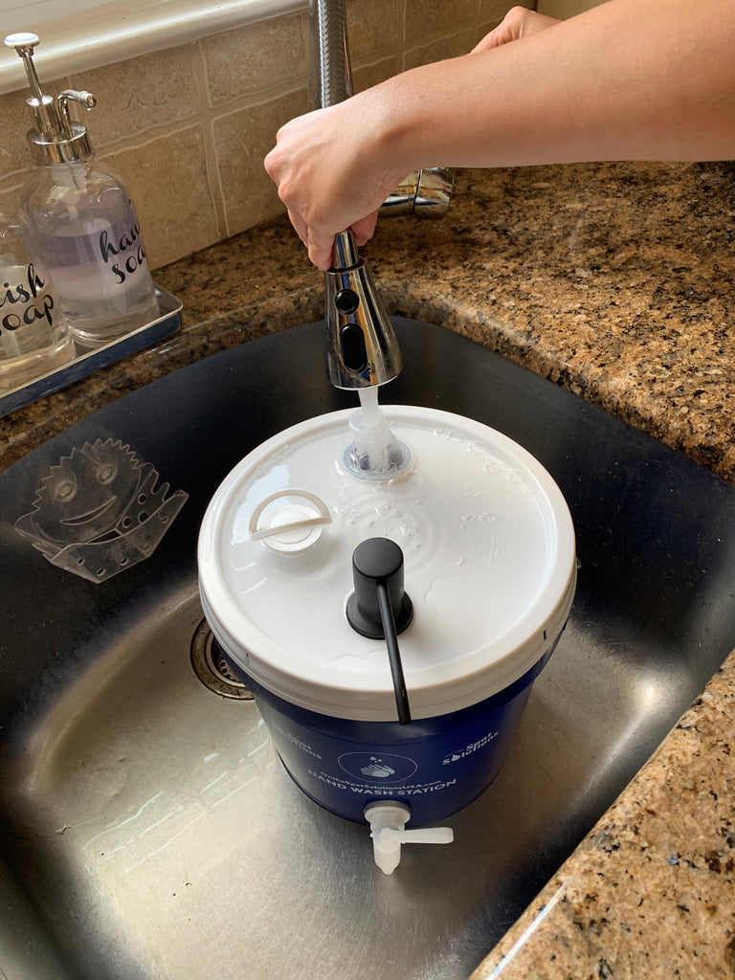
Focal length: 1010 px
How wide should I open the fingers to get around the black pump nozzle near (382, 605)? Answer in inches. Number only. -> 1.7
Hey, how wide's the faucet head near (356, 323)? Answer in inches. Number only. -> 1.9
How far off is the black pump nozzle near (382, 605) from whoever took this picture? Answer in inches. Number only. -> 26.9
Please work out how wide the blue bucket near (451, 588) is. Answer in inches. Number only. -> 12.6
Is it the metal drain strainer near (214, 665) or the faucet head near (356, 323) that's farther from the camera? -> metal drain strainer
